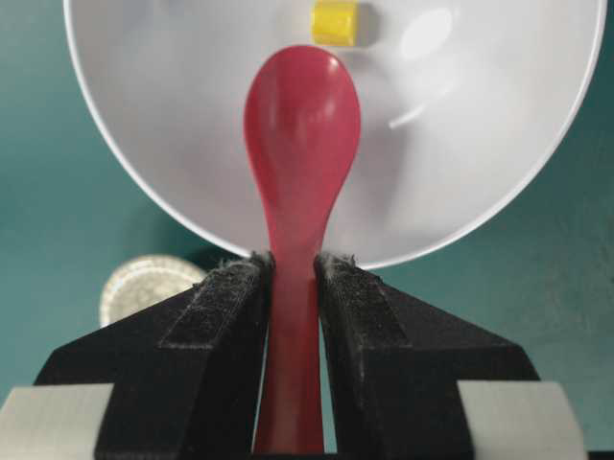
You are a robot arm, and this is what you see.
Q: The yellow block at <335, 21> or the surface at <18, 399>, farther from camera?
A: the yellow block at <335, 21>
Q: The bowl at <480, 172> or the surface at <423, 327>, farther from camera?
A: the bowl at <480, 172>
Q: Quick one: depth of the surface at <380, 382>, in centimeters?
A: 6.8 centimeters
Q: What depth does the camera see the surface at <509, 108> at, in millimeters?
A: 187 millimeters
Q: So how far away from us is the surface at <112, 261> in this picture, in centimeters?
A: 29.1 centimeters
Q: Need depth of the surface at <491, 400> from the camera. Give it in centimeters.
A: 6.5 centimeters
